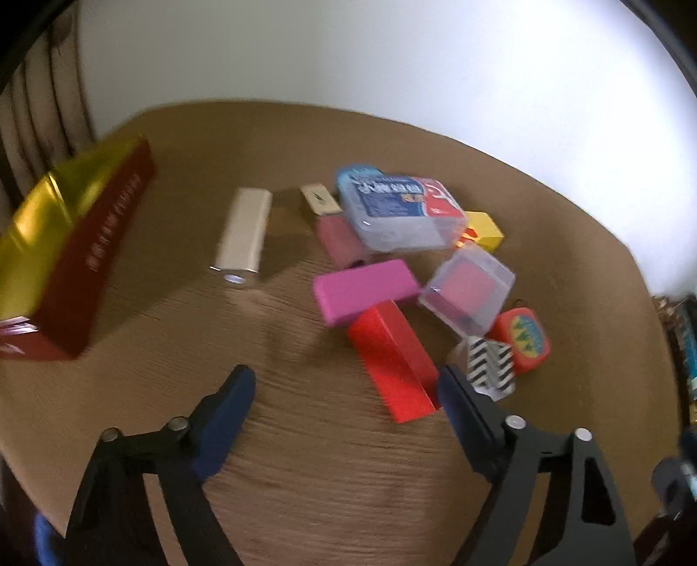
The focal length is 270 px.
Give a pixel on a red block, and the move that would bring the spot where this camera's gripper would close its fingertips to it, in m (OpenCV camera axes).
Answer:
(392, 357), offset (0.023, -0.004, -0.004)

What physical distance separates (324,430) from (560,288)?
0.860 feet

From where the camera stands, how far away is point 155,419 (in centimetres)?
10.7

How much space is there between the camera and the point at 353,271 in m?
0.162

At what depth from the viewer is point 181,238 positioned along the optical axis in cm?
17.9

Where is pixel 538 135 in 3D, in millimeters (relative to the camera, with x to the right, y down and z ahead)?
(318, -266, 298)

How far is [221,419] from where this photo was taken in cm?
7.3

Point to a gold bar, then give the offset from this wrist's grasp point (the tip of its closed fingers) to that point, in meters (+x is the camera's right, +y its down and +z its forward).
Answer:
(244, 235), offset (-0.067, -0.074, 0.034)

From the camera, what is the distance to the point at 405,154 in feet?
0.987

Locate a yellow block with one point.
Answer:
[486,229]

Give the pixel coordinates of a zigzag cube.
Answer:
[490, 364]

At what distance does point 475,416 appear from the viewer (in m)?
0.073

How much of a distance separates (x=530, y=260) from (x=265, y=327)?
254 mm

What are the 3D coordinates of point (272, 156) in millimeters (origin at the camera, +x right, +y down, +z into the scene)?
(-81, -153, 259)

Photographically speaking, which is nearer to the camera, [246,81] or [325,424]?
[325,424]

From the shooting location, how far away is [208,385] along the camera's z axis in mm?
125

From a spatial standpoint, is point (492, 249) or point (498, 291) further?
point (492, 249)

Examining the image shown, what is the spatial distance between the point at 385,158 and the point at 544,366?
0.272 m

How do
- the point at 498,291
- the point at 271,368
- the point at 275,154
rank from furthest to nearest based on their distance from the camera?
the point at 275,154 > the point at 498,291 > the point at 271,368

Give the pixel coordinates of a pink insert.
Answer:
[468, 290]

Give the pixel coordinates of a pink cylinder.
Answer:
[340,242]

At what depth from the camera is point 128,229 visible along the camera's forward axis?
0.579 ft

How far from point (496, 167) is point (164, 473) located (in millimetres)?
484
